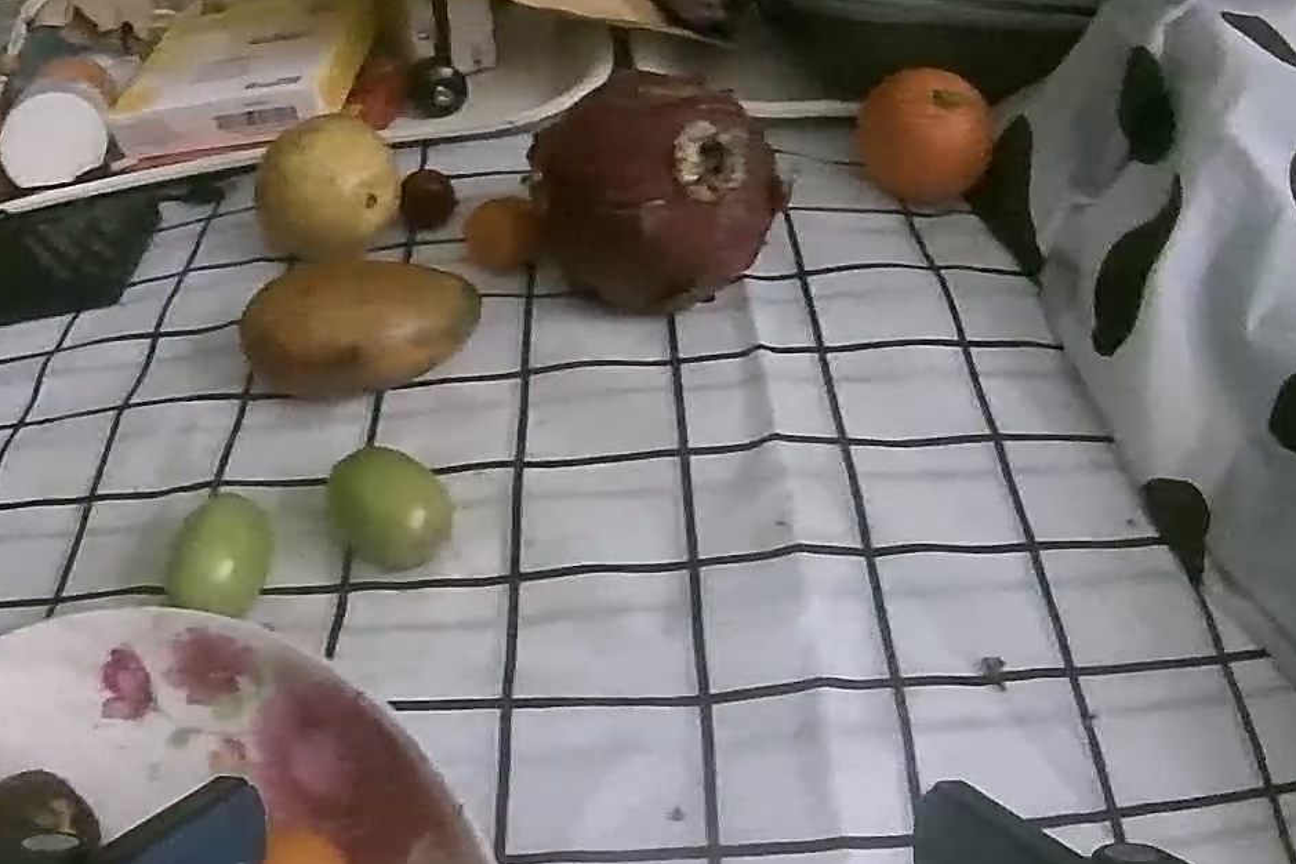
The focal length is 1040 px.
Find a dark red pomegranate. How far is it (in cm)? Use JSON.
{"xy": [653, 193], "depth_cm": 28.3}
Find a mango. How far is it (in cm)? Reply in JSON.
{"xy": [358, 325], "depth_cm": 29.1}
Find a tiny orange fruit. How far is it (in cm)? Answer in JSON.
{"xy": [501, 229], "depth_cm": 33.7}
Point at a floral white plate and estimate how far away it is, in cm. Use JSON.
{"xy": [456, 848], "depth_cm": 18.9}
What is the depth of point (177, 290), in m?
0.36
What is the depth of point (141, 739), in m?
0.23
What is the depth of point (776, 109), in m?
0.38
